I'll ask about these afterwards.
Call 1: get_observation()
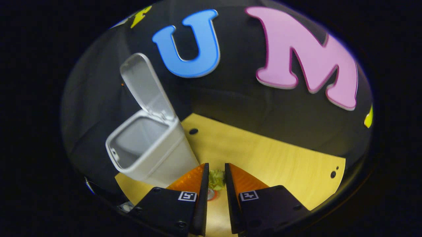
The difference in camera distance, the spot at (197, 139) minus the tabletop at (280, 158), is fifteen centimetres.
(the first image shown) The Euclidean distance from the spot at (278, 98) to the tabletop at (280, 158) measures thirty centimetres.
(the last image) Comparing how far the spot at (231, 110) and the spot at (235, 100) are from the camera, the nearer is the spot at (235, 100).
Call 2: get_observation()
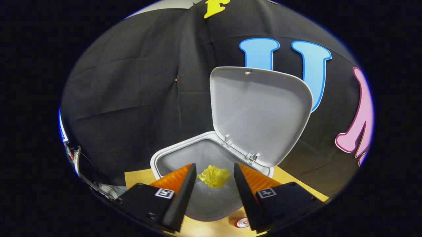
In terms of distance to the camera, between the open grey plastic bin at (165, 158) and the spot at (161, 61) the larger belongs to the spot at (161, 61).
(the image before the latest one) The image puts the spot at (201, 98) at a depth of forty-seven centimetres.
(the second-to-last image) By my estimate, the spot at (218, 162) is forty-two centimetres from the camera.
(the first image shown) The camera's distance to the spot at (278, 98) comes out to twenty-eight centimetres.
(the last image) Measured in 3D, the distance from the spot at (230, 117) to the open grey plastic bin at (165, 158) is twenty centimetres.
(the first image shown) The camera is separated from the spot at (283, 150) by thirty-nine centimetres.
